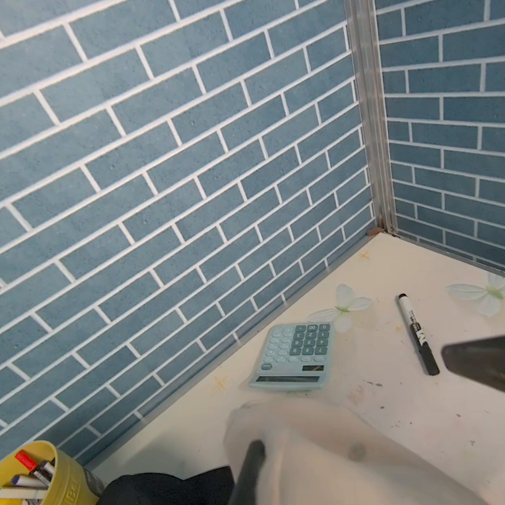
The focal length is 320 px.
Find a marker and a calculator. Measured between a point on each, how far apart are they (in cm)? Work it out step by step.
Marker: pixel (425, 351), depth ≈ 47.3 cm
Calculator: pixel (294, 365), depth ≈ 51.0 cm
Gap in the image plane ≈ 19.2 cm
Depth gap = 51.0 - 47.3 = 3.7 cm
Distance = √(gap in the image plane² + depth gap²) = √(19.2² + 3.7²) = 19.6 cm
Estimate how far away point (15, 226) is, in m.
0.389
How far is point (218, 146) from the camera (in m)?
0.500
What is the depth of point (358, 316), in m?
0.567
